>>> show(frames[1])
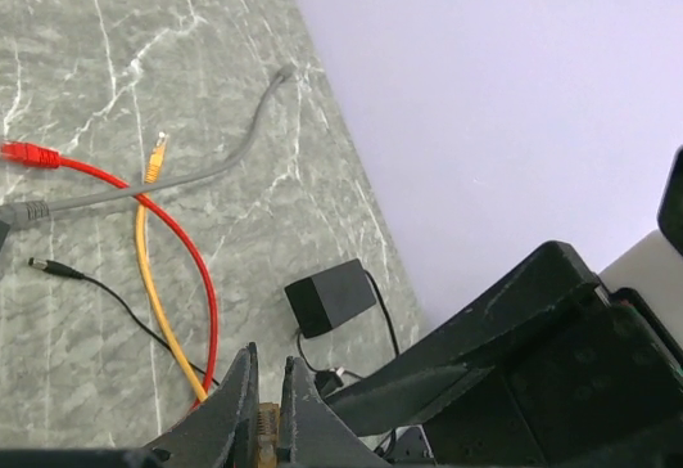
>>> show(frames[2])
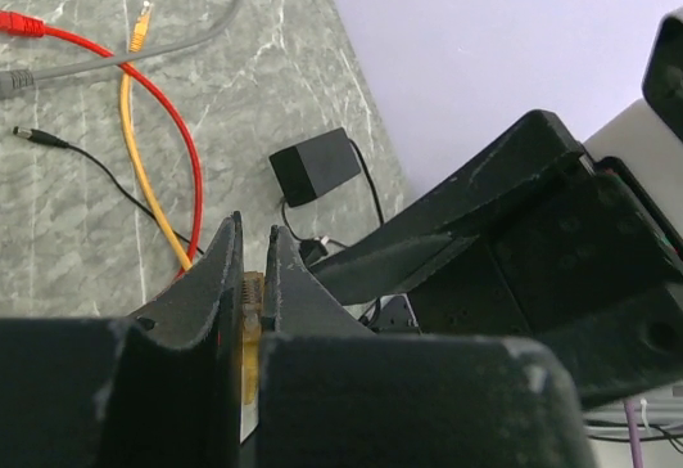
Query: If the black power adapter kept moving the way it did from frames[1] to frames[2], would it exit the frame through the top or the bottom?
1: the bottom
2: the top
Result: 2
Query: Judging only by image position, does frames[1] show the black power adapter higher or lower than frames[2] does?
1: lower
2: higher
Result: 1
